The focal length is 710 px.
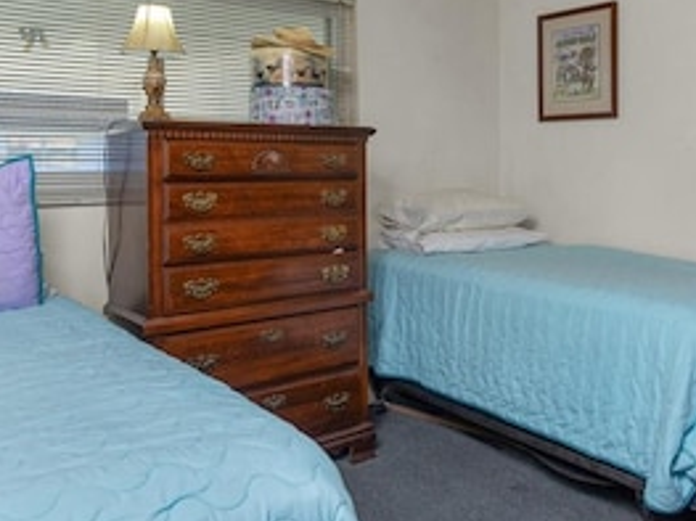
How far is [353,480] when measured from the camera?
9.03 ft

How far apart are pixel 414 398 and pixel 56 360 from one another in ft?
6.42

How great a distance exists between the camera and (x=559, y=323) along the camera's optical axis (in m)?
2.44

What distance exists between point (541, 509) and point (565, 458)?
18 cm

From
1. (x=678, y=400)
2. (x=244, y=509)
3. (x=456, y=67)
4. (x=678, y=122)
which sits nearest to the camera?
(x=244, y=509)

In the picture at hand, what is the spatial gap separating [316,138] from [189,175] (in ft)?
1.69

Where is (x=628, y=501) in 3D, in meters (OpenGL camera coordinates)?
(0.99, -0.82, -2.47)

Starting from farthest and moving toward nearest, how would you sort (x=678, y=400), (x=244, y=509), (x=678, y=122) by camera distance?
(x=678, y=122) → (x=678, y=400) → (x=244, y=509)

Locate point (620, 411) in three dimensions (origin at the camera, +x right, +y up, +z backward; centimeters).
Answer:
(88, -47, -223)

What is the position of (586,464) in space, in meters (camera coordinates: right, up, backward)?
(0.81, -0.67, -2.39)

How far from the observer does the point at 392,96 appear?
143 inches

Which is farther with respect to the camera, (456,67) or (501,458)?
(456,67)

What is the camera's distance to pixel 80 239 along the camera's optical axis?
295cm

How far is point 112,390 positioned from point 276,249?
1.29 metres

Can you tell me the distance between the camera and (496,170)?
13.5 feet

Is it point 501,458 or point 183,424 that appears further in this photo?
point 501,458

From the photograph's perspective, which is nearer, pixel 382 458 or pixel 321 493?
pixel 321 493

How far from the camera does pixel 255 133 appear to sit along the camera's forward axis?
2.59m

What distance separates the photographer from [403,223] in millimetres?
3416

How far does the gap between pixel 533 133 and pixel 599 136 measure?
47 cm

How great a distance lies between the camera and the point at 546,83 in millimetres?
3747

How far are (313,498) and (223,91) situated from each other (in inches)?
94.7

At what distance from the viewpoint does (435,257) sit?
10.5 ft
